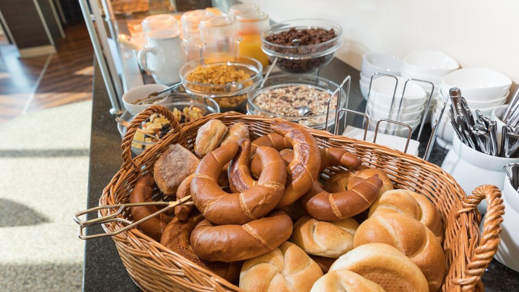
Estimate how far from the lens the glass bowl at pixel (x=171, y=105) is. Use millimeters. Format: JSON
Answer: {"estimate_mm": 742}
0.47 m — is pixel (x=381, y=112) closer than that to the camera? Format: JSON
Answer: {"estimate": false}
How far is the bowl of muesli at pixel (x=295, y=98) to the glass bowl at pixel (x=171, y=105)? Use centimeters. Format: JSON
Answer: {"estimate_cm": 24.4}
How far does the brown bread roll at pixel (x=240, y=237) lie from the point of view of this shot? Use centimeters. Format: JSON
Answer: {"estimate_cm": 39.0}
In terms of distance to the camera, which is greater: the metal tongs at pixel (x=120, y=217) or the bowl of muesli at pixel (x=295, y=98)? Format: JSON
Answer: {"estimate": "bowl of muesli"}
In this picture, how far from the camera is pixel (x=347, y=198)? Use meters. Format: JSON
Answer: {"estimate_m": 0.429}
